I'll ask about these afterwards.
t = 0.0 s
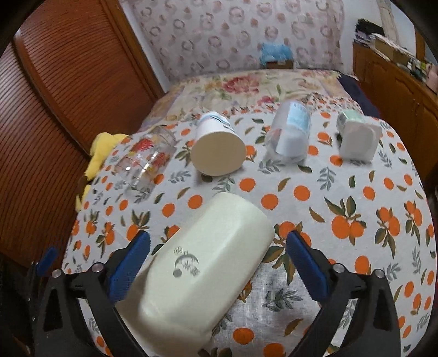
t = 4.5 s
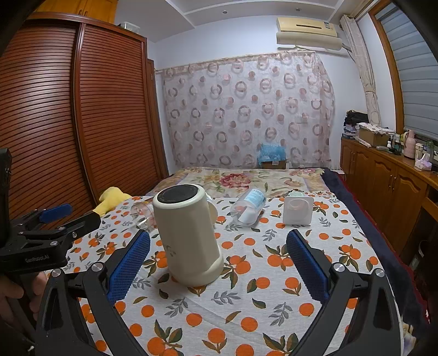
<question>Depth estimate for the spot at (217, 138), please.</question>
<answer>Approx. 220.3cm</answer>
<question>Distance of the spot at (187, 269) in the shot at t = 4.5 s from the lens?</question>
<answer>Approx. 20.4cm</answer>
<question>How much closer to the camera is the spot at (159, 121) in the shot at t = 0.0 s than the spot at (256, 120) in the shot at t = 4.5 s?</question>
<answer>114.2cm</answer>
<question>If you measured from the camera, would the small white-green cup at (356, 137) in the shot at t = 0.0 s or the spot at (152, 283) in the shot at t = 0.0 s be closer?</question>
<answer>The spot at (152, 283) in the shot at t = 0.0 s</answer>
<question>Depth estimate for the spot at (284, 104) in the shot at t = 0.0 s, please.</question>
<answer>Approx. 21.5cm</answer>
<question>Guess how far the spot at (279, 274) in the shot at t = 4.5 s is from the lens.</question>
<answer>Approx. 21.6cm</answer>
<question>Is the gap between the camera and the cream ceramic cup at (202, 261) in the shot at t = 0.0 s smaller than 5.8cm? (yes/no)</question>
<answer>No</answer>
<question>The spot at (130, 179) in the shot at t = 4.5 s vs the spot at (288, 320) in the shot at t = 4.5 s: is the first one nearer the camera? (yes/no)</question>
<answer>No</answer>
